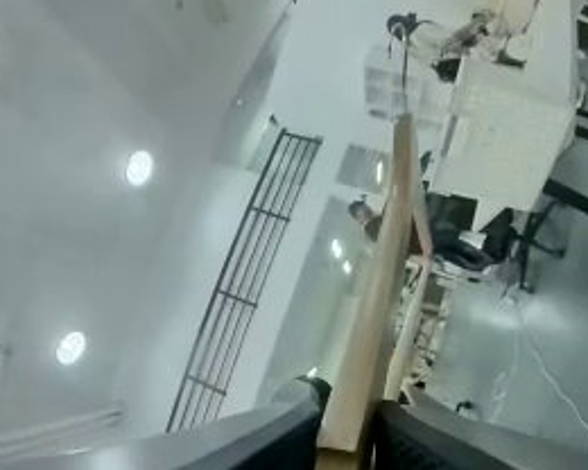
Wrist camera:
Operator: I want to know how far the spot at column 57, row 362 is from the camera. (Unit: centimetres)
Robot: About 482.9 centimetres.
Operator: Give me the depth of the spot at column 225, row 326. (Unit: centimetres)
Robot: About 550.5 centimetres.
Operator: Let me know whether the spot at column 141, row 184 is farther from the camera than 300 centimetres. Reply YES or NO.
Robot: YES.
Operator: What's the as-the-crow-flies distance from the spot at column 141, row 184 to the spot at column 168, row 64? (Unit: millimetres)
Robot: About 2339 millimetres.
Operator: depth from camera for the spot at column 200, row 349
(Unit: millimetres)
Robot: About 5543 millimetres.
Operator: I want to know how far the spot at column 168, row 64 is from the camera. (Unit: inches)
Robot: About 229.9 inches.
